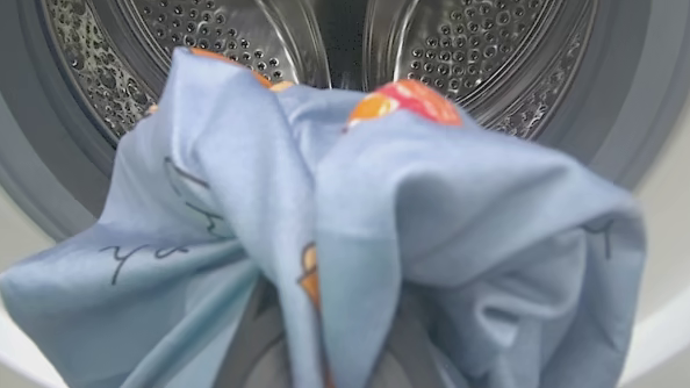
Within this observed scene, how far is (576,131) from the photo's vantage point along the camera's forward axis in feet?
0.92

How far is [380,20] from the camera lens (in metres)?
0.58

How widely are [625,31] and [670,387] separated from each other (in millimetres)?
202

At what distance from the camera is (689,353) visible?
1.017 ft

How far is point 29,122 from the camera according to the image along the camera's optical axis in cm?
26.8

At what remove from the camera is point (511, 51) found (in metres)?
0.60

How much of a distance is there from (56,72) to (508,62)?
457mm

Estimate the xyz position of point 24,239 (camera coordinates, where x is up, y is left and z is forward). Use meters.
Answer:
(-0.025, 0.169, 0.295)

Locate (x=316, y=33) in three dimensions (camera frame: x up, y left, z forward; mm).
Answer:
(168, 29, 589)

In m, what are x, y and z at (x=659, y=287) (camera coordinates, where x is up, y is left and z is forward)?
(-0.049, -0.166, 0.311)

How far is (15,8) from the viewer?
10.09 inches

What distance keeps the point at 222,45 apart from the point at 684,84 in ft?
1.57

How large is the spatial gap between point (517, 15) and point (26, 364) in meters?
0.53

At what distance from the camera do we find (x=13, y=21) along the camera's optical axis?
0.25 metres

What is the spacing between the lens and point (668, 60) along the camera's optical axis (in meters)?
0.23

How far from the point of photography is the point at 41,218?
11.16 inches

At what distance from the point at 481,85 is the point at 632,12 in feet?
1.29
